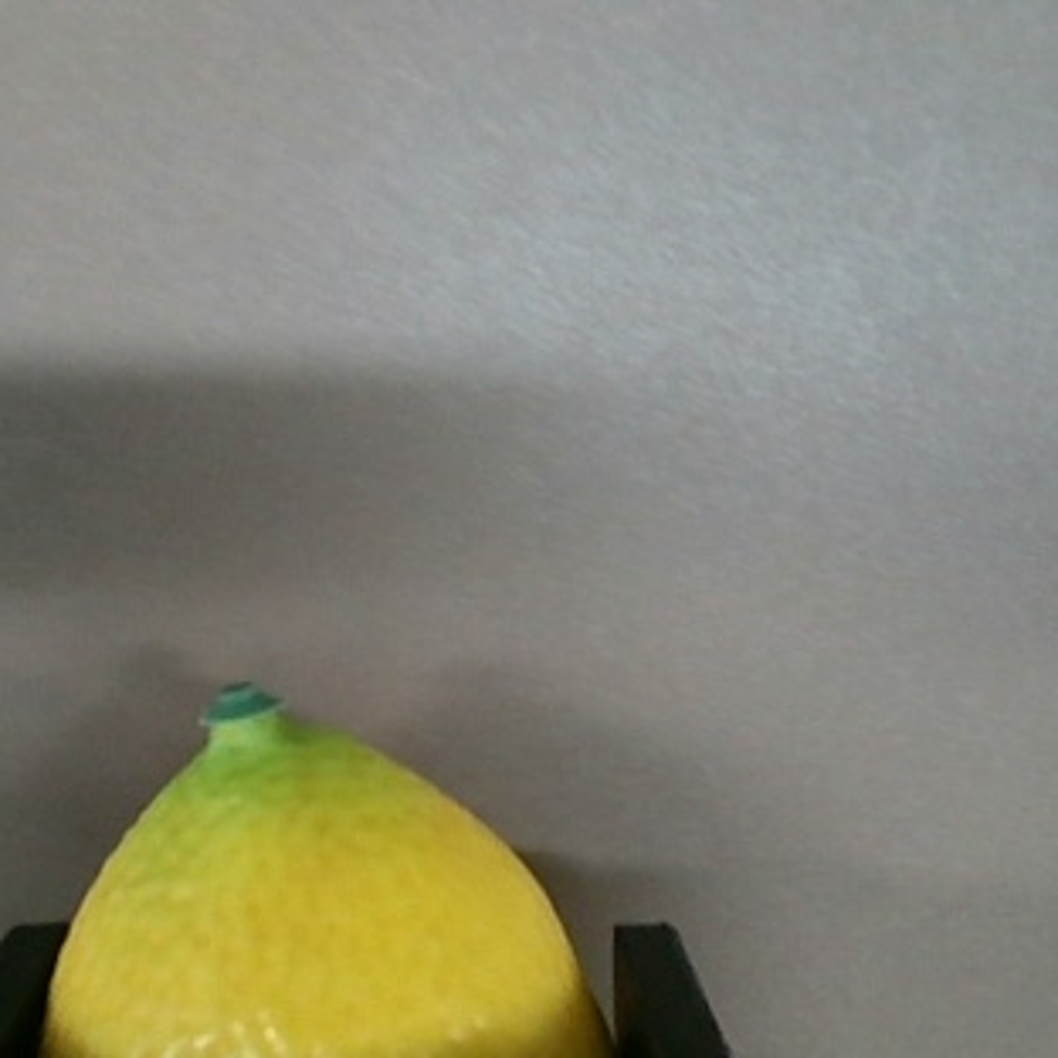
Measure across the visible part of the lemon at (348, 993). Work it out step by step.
True size ≈ 5.4 cm
Endpoints: (52, 993), (588, 993)
Size in the image = 588 - 52 = 536 px
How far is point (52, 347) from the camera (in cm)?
16.2
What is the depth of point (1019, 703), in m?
0.171
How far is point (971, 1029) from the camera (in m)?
0.177
